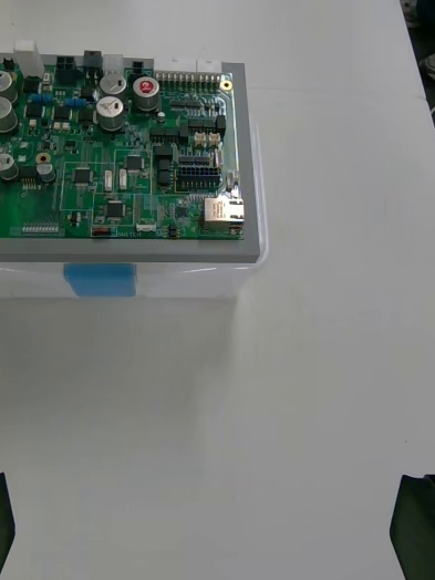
Work out how much farther the spot at 143,369 lies from the camera than the spot at 196,144 does. (Unit: millimeters)
~85 mm

So how much further back is the spot at 26,414 than the spot at 165,248, then? (Unit: millimeters)
~86 mm

How much greater is the camera distance to the spot at 426,63 than to the spot at 339,545? (Unit: millimeters)
~1156 mm

i need the depth for the spot at 96,199
(Unit: millimeters)
~277 mm

